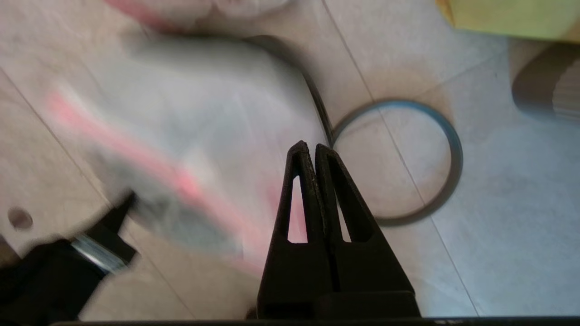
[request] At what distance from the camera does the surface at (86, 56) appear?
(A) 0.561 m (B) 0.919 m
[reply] (A) 0.561 m
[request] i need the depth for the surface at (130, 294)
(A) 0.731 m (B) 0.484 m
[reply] (A) 0.731 m
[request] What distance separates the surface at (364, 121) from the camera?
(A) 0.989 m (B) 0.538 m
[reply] (B) 0.538 m
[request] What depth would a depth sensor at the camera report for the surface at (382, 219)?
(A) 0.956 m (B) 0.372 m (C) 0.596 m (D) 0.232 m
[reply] (C) 0.596 m
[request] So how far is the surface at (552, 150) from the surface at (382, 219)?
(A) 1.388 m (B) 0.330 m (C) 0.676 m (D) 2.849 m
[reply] (B) 0.330 m
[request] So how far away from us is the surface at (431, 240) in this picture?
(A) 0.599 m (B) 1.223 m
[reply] (A) 0.599 m
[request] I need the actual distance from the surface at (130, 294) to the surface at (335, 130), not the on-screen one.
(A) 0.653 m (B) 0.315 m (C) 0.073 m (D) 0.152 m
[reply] (A) 0.653 m
